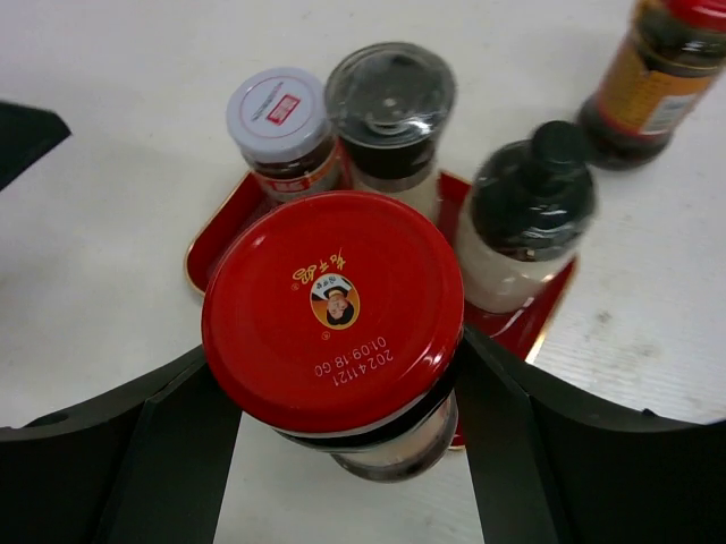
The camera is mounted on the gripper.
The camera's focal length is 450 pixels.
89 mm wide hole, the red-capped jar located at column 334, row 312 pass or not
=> Yes.
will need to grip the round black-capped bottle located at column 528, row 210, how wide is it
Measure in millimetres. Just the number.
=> 57
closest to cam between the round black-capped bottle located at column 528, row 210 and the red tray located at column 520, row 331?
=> round black-capped bottle
